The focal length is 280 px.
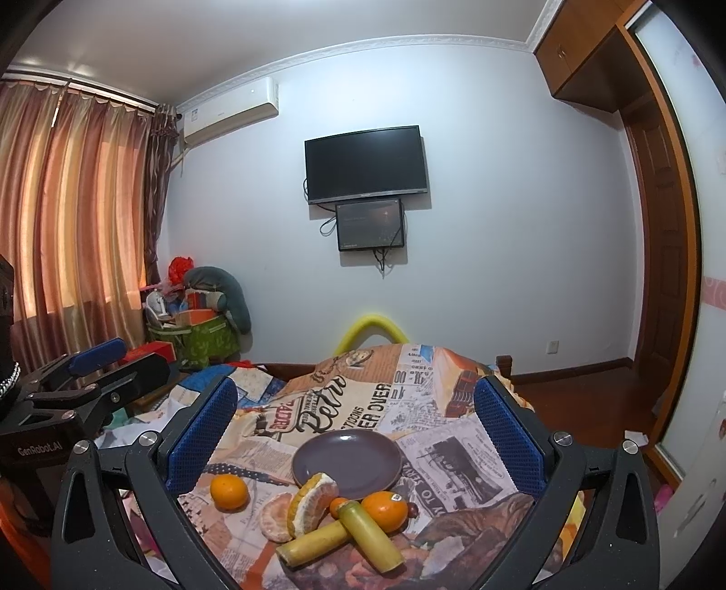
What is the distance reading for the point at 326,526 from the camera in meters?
0.280

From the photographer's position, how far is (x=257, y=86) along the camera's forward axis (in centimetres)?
148.6

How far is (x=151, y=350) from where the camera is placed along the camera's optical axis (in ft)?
3.362

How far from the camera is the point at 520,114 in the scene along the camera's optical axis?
1330mm

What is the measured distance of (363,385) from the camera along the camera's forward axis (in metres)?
0.777

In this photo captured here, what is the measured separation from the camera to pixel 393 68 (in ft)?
4.712

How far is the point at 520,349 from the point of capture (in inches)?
63.94

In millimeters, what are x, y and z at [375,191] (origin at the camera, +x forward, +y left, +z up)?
(1555, -117, 642)

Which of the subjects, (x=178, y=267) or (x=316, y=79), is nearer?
(x=316, y=79)

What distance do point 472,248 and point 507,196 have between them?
1.363 ft

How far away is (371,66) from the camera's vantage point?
145.8 cm

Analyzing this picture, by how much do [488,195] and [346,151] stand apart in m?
0.913

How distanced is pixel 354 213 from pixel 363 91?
902 millimetres

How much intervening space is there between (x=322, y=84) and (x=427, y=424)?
2094 millimetres

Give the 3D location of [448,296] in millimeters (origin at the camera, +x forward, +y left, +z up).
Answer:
(1658, -576, 28)

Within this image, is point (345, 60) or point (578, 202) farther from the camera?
point (345, 60)

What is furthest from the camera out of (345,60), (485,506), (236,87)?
(236,87)

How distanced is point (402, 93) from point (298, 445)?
1971mm

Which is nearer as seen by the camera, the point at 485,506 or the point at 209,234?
the point at 485,506

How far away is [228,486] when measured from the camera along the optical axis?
328mm

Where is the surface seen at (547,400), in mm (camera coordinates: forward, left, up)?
(1404, -1233, -632)

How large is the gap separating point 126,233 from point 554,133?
10.191 ft

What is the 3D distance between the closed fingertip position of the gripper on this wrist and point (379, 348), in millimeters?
834

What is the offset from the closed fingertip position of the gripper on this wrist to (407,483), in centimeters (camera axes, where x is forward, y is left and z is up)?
(25.3, -8.5, -26.0)

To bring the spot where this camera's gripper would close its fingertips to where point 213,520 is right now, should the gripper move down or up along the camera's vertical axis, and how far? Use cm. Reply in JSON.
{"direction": "down", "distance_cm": 29.4}

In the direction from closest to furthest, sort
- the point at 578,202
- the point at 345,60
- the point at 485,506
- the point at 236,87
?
the point at 485,506
the point at 578,202
the point at 345,60
the point at 236,87

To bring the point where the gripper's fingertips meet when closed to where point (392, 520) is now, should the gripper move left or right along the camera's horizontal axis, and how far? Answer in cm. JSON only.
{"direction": "right", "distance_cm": 4.7}
